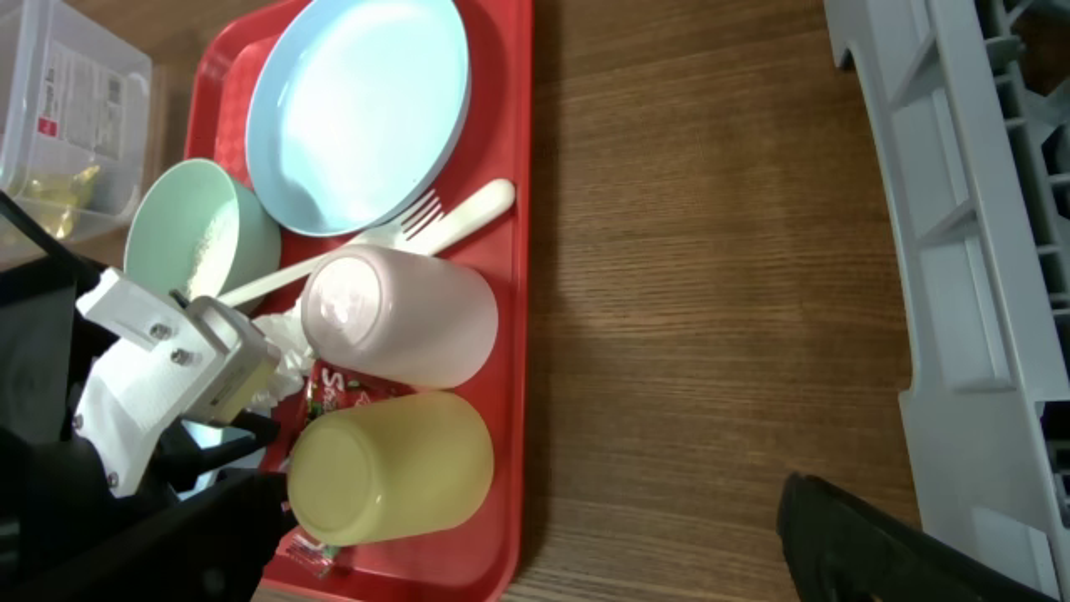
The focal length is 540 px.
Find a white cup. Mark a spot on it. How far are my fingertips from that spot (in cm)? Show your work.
Where the fingertips would meet: at (528, 498), depth ≈ 9.5 cm
White cup: at (398, 308), depth ≈ 23.7 cm
Forward = object depth - fingertip depth = 23.7 - 9.5 = 14.2 cm
Right of the fingertips ≈ -5.7 cm
Down from the fingertips ≈ -3.1 cm
Total distance = √(forward² + right² + down²) = √(14.2² + (-5.7)² + (-3.1)²) = 15.6 cm
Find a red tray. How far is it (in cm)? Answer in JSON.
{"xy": [452, 566], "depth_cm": 29.4}
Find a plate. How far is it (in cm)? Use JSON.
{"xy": [358, 109], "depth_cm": 37.5}
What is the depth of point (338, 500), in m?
0.226
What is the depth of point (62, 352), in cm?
47.6
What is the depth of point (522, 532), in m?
0.283
